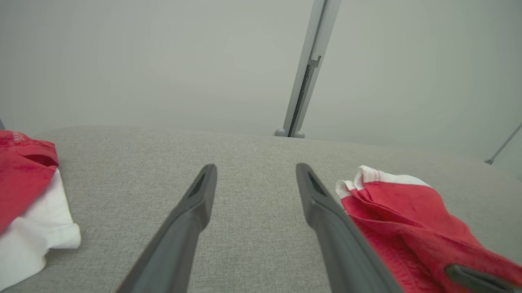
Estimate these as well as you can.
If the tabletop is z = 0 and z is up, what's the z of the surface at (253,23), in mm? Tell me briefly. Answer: Its height is 203 mm.
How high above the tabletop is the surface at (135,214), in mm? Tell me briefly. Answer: It's 0 mm up.
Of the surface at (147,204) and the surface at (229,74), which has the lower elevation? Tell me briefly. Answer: The surface at (147,204) is lower.
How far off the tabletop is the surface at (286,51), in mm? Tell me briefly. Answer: It's 144 mm up.
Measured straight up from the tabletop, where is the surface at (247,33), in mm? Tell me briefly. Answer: Its height is 175 mm.
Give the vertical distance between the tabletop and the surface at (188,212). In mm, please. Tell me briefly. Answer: Its height is 109 mm.
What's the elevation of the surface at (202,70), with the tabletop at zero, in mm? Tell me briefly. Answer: Its height is 58 mm.
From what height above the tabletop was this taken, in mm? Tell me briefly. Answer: It's 169 mm up.
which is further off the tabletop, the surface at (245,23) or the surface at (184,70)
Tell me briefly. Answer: The surface at (245,23) is higher.
